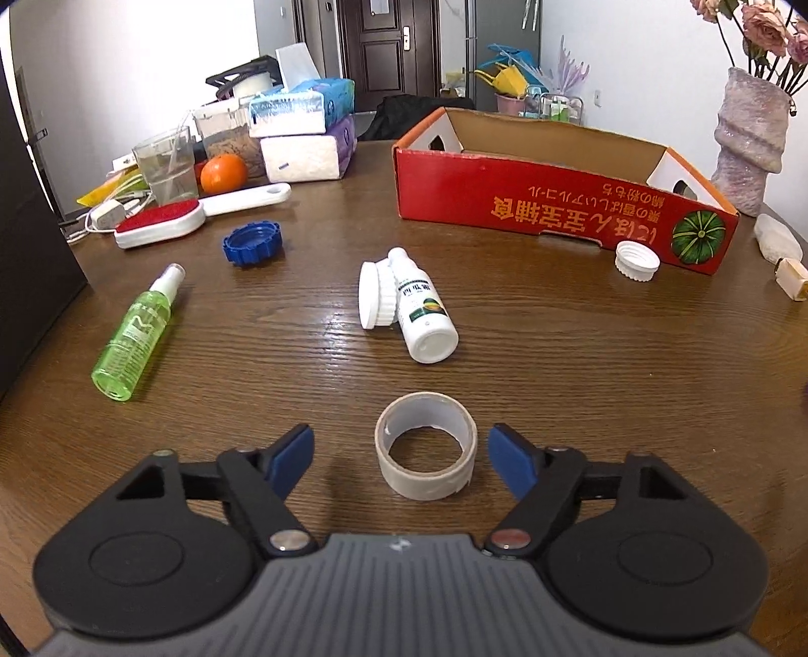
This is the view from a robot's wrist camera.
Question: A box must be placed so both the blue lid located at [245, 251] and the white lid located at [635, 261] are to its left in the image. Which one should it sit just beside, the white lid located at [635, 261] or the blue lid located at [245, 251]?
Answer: the white lid

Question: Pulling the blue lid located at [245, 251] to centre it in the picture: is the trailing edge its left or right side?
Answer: left

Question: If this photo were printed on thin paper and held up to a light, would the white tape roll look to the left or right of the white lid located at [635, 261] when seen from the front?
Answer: left

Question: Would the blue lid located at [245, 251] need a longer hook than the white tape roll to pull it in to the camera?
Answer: yes

